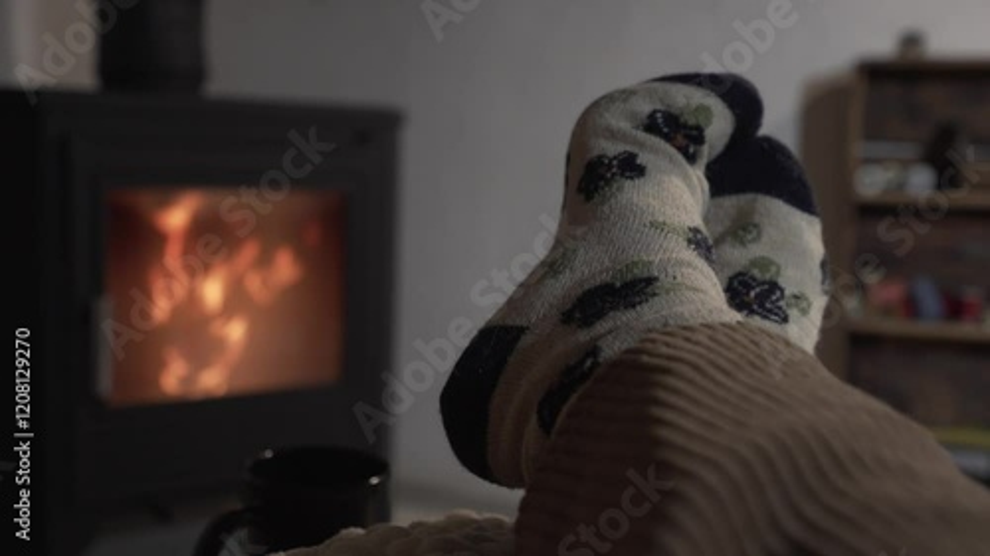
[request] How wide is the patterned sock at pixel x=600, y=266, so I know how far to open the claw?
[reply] ~4 inches
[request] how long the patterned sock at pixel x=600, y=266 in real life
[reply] ~9 inches
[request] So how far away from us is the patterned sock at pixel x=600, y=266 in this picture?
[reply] ~37 inches
